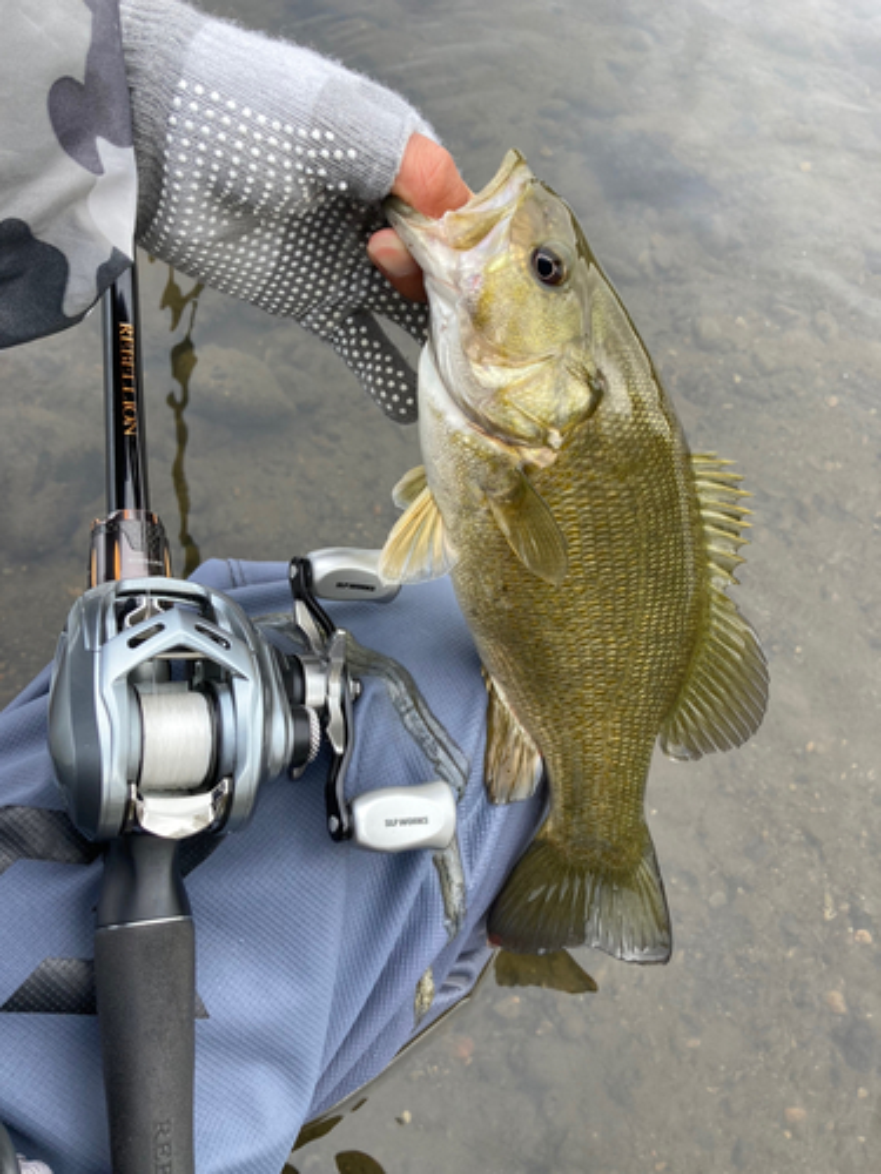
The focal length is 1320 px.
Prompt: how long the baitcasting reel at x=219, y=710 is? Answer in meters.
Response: 0.110 m

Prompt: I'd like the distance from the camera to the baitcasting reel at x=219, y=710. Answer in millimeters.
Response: 353 mm

